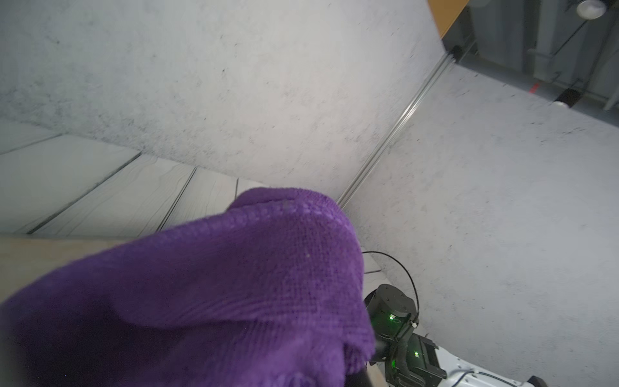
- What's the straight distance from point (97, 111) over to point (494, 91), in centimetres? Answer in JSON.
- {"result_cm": 99.5}
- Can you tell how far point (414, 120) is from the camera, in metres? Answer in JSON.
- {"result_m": 0.823}
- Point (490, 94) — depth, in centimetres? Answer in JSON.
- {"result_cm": 65.9}
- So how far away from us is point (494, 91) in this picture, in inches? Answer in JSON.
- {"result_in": 25.6}
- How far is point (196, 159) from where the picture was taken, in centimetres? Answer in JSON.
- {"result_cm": 59.7}
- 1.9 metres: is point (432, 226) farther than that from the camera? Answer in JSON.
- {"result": false}
